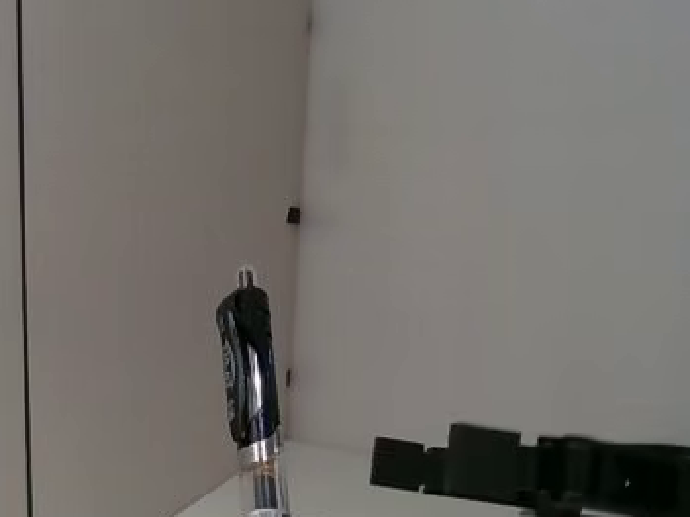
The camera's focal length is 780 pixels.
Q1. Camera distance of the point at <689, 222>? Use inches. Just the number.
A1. 27.4

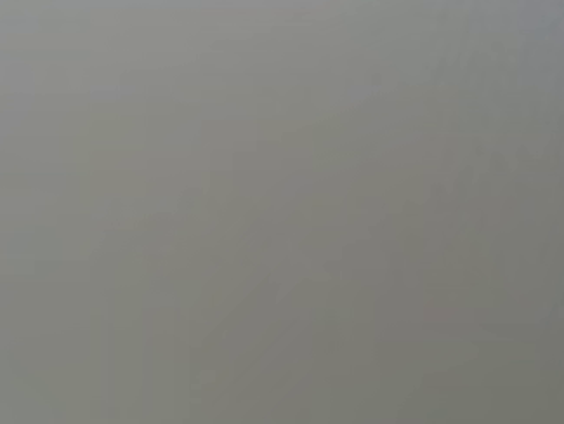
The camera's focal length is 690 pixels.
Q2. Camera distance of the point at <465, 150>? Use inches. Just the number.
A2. 12.3

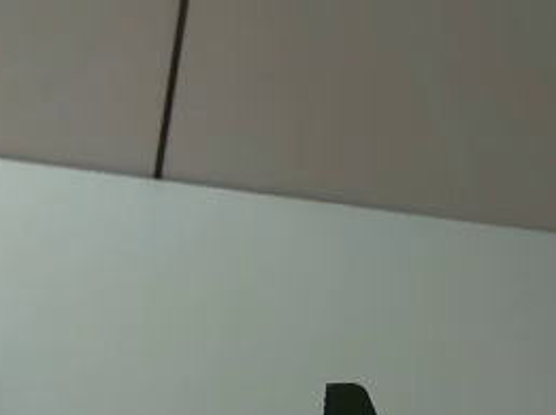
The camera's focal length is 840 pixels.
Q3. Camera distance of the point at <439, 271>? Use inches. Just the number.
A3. 16.5

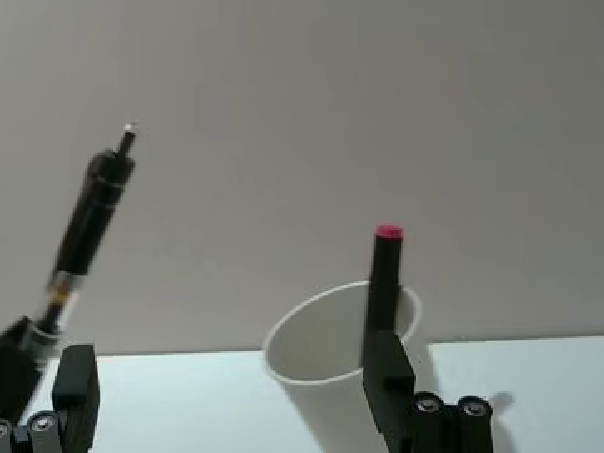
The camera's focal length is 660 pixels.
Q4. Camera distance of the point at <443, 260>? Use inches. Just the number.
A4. 18.5

